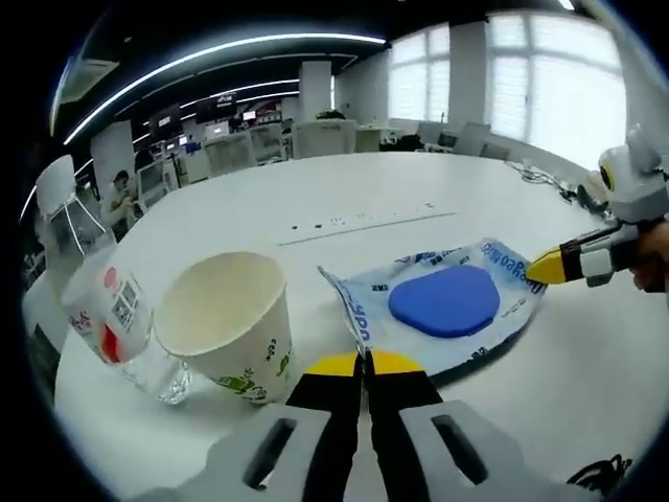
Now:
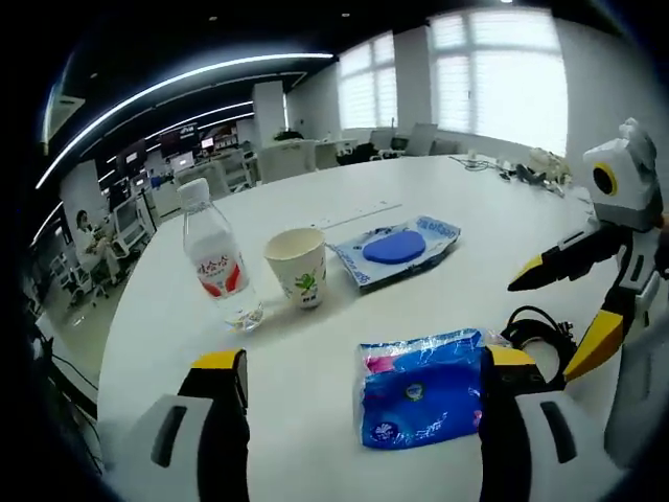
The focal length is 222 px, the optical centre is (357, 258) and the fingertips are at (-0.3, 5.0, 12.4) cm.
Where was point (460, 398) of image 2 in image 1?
out of view
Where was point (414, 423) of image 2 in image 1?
out of view
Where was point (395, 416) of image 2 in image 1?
out of view
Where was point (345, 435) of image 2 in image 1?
out of view
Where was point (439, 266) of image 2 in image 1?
[518, 345]
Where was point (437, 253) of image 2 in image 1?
[520, 325]
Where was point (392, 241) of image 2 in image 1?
[443, 283]
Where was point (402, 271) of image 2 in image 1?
[463, 363]
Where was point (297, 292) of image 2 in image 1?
[227, 389]
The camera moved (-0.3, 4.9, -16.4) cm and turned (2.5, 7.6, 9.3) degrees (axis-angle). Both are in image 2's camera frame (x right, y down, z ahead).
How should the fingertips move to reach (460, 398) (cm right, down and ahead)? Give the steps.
Same point in image 1: out of view, so can't triangulate
Depth ≈ 14.7 cm
Right of the camera ≈ 8.8 cm
Down from the camera ≈ 12.1 cm
Offset = (right, down, depth) − fingertips = (8.8, 12.1, 14.7) − (-0.3, 5.0, 12.4) = (9.1, 7.1, 2.3) cm
Between the fingers? no
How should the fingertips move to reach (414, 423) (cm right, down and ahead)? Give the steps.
Same point in image 1: out of view, so can't triangulate
Depth ≈ 13.7 cm
Right of the camera ≈ 4.6 cm
Down from the camera ≈ 13.2 cm
Offset = (right, down, depth) − fingertips = (4.6, 13.2, 13.7) − (-0.3, 5.0, 12.4) = (4.9, 8.2, 1.3) cm
Between the fingers? no
